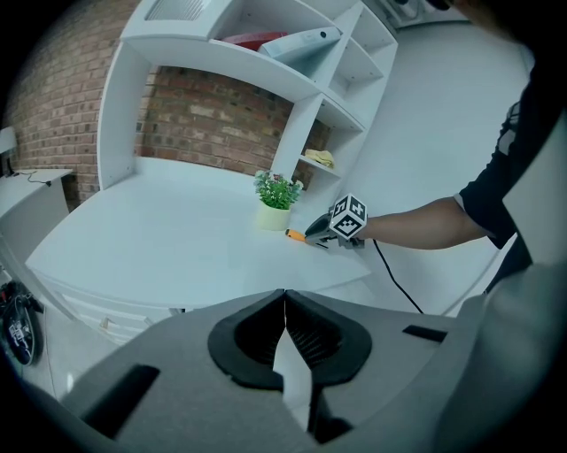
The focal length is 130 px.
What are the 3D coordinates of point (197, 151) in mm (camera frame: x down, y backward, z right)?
(-368, -557, -438)

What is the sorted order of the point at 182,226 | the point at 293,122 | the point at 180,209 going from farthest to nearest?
the point at 293,122
the point at 180,209
the point at 182,226

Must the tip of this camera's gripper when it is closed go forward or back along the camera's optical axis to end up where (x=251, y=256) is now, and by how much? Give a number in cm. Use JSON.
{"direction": "forward", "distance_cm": 20.6}

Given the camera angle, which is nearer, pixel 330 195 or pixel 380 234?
pixel 380 234

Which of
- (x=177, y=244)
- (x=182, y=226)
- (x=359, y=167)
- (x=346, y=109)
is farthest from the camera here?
(x=359, y=167)

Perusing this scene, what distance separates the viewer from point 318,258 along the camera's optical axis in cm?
40.8

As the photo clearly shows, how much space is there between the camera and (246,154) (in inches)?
26.22

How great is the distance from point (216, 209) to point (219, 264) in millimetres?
237

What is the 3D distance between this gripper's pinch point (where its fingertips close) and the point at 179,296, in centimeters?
20.1

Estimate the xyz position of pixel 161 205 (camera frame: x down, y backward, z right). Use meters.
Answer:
(-0.058, -0.325, -0.376)

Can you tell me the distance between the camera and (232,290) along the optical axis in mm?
224

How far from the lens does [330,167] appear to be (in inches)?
22.19

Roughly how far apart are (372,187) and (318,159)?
51.5 centimetres

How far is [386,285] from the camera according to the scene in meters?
0.626

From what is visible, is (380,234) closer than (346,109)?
Yes

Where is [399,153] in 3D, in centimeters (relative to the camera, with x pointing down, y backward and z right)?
(-43.8, -61.5, 70.7)

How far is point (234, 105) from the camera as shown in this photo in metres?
0.501

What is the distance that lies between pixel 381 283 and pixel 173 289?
0.938m

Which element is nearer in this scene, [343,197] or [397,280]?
[343,197]

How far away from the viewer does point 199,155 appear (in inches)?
22.52

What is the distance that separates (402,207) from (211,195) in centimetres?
96.8

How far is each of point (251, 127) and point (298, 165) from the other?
0.359 metres

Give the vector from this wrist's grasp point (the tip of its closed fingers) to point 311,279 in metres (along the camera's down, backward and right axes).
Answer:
(0.086, -0.214, 0.062)

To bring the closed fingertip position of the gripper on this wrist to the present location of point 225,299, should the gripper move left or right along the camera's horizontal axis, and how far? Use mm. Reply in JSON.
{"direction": "left", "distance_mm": 110}

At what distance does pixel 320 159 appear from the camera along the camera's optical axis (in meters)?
0.530

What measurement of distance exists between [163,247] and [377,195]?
1037 mm

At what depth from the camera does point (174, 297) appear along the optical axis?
16.6 cm
